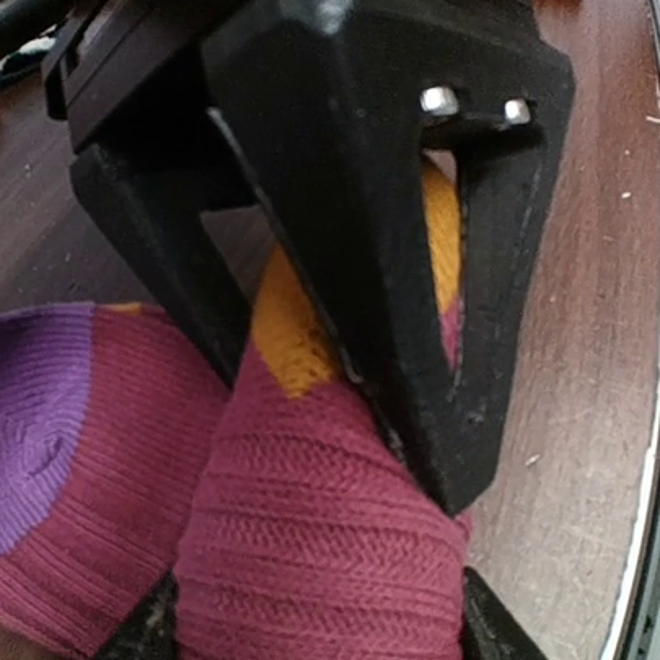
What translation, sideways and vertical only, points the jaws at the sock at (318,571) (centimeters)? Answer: Right by 0 cm, then up by 3 cm.
